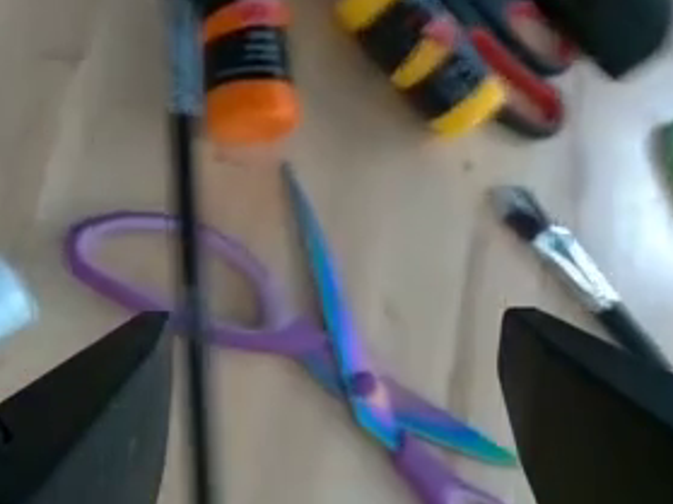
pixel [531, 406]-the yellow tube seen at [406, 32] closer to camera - Pixel [531, 406]
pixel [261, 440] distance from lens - 283 millimetres
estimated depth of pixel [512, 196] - 363 millimetres
